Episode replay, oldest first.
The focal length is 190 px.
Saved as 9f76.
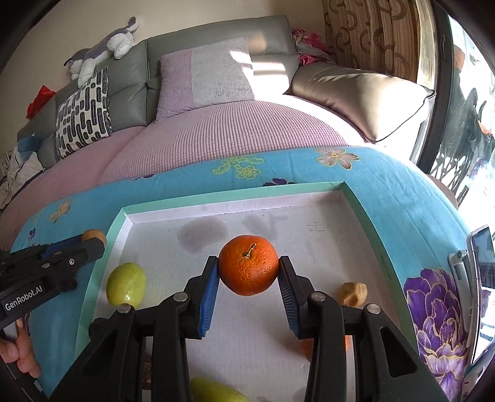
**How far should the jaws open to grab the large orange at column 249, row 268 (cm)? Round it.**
That'd be about 4 centimetres.

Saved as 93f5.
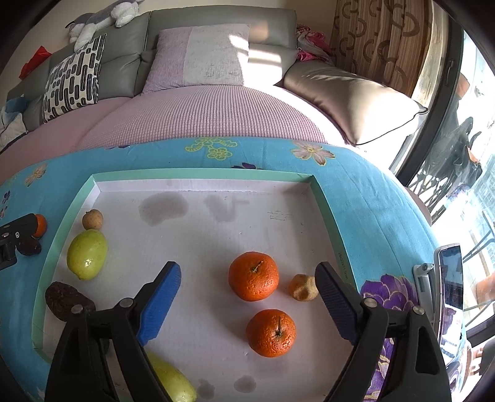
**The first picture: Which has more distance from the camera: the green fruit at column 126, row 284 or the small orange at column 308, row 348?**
The green fruit, it's more distant.

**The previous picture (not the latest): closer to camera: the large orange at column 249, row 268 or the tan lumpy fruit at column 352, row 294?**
Closer: the large orange

